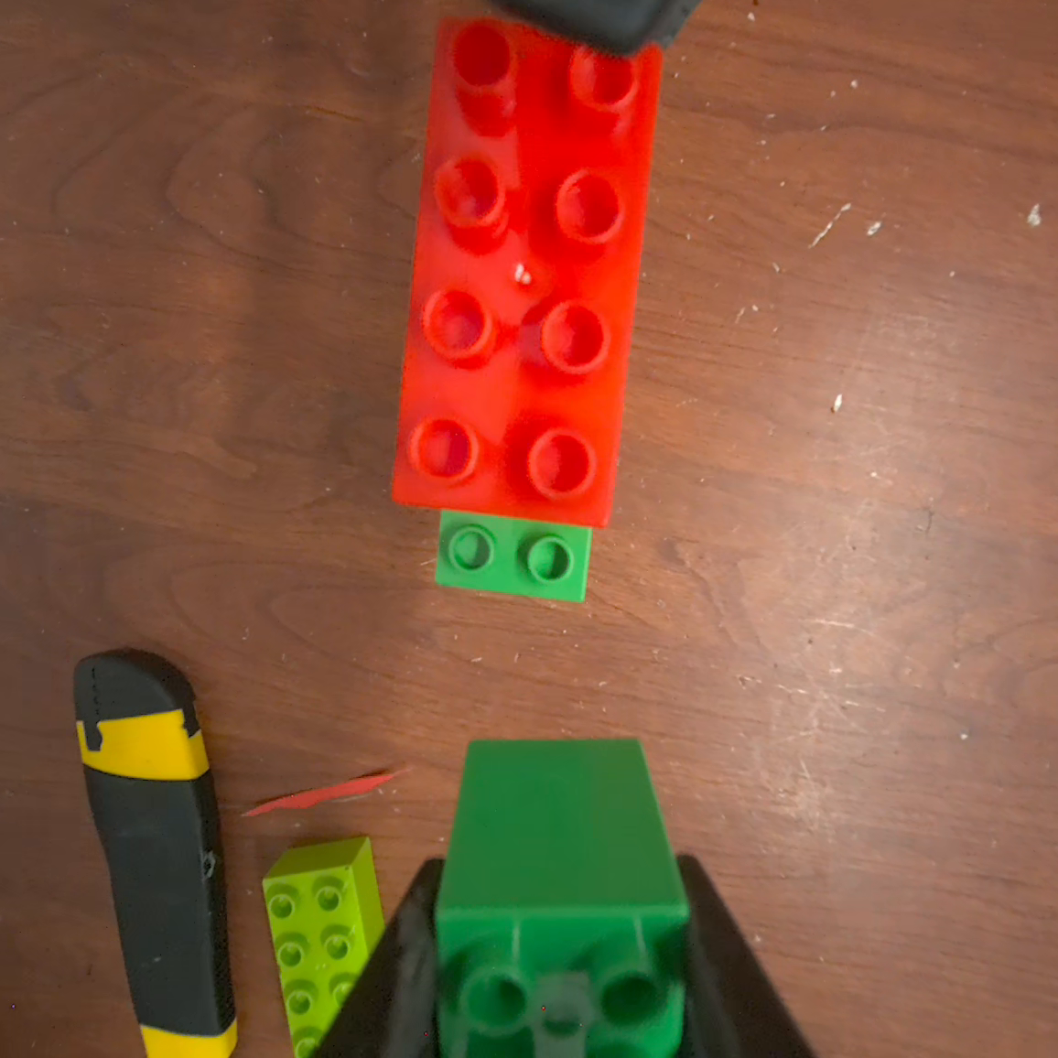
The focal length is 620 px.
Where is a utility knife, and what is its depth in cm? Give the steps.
Pixel: (157, 835)
Edge pixels: (107, 865), (221, 844)
Size in pixels = √((221 - 107)² + (865 - 844)²) = 116 px
Actual size ≈ 4.0 cm
Depth = focal length · actual size / size in pixels = 620 · 4.0 / 116 = 21.4 cm
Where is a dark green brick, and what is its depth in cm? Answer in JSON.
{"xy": [555, 835], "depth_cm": 9.2}
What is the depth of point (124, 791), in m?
0.217
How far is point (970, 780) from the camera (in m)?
0.230
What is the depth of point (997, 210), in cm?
21.6
